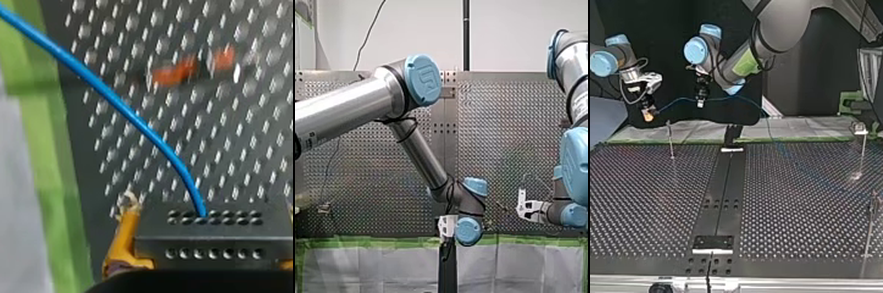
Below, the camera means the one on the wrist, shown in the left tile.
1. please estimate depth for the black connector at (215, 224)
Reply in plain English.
The black connector at (215, 224) sits 117 mm from the camera.
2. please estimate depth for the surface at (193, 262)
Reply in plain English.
The surface at (193, 262) sits 111 mm from the camera.
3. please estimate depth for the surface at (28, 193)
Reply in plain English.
The surface at (28, 193) sits 413 mm from the camera.
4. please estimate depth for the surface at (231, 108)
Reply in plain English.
The surface at (231, 108) sits 325 mm from the camera.
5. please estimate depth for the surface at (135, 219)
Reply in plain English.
The surface at (135, 219) sits 127 mm from the camera.
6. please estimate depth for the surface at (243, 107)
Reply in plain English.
The surface at (243, 107) sits 322 mm from the camera.
